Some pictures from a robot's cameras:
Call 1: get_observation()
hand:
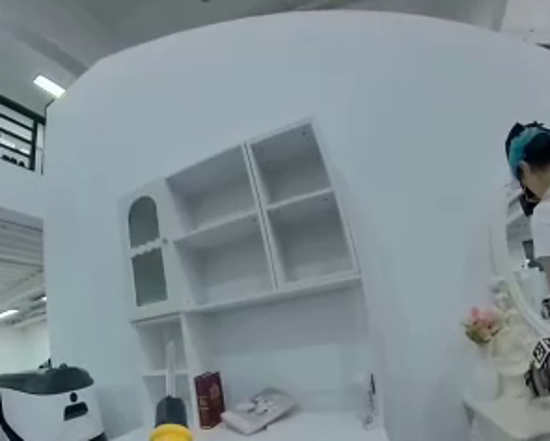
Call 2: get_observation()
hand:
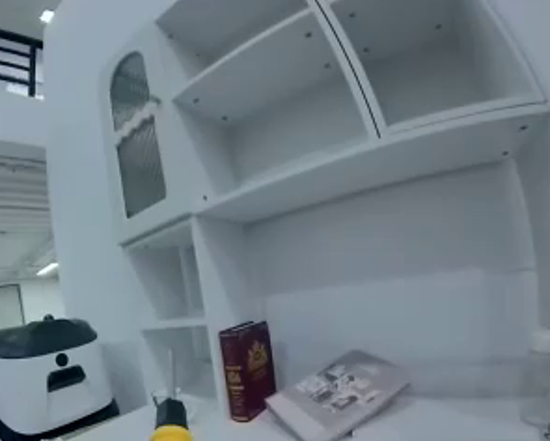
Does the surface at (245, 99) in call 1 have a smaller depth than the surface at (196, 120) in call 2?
no

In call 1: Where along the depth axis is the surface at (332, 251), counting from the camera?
roughly 1.27 meters

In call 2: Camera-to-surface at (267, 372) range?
roughly 0.66 meters

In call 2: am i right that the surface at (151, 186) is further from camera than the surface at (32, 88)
no

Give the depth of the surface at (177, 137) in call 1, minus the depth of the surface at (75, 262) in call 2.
0.31 meters

